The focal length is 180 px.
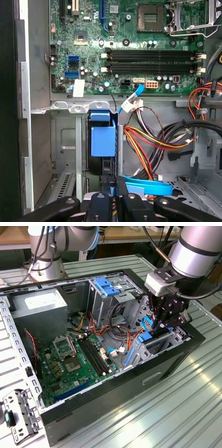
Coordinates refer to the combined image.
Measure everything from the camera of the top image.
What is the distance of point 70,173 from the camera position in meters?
0.30

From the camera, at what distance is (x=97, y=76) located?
0.29 meters

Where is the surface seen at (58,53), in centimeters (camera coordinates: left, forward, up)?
(8.4, 28.8, 9.1)

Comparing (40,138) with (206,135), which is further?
(206,135)

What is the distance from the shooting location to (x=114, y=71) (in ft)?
0.95

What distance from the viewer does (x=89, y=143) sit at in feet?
0.53

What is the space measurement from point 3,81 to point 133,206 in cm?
12.6

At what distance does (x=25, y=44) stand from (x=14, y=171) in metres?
0.10

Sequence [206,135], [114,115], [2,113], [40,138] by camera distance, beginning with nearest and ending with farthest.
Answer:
[2,113] < [114,115] < [40,138] < [206,135]

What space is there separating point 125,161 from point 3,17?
269mm

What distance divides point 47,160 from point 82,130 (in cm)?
14.6

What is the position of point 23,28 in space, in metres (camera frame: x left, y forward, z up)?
(0.068, 0.139, 0.064)

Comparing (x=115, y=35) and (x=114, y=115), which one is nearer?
(x=114, y=115)

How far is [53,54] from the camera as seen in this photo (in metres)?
0.28

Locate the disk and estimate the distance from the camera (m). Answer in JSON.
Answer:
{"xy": [103, 139], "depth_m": 0.159}

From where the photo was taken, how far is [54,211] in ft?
0.30

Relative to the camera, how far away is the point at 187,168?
0.33 meters

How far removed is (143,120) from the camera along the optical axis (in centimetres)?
29.1
